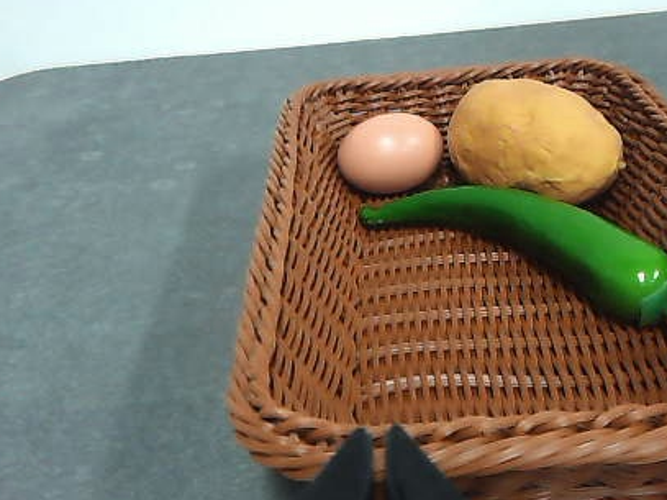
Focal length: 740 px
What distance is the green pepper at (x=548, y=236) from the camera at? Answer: 322 millimeters
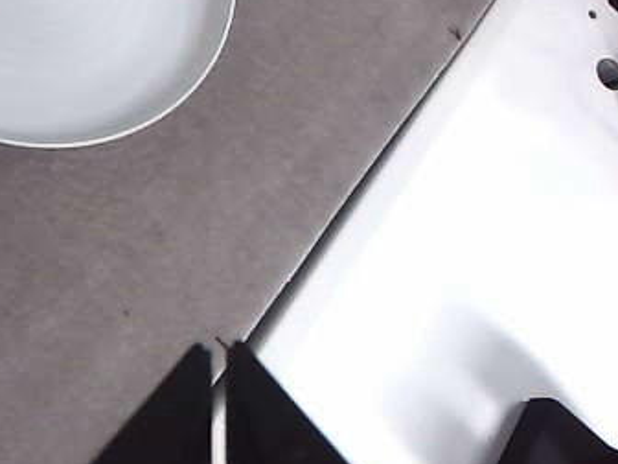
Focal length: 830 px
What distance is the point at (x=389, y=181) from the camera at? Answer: 429 millimeters
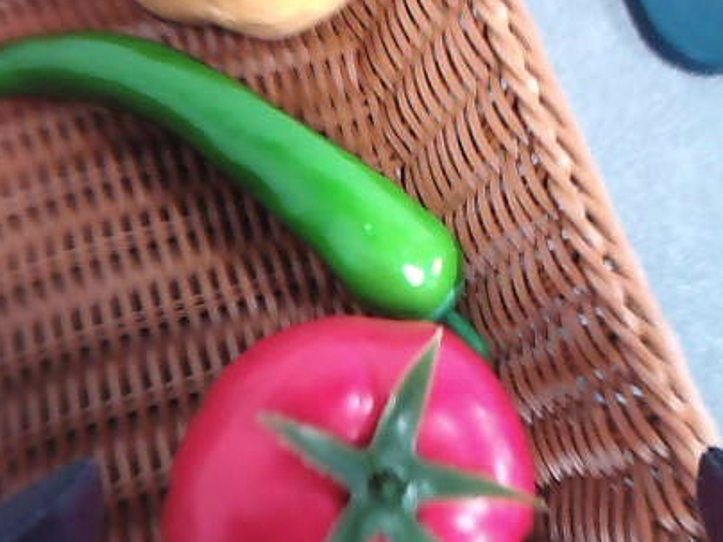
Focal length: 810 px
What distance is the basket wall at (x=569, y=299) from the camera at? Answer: 195 millimeters
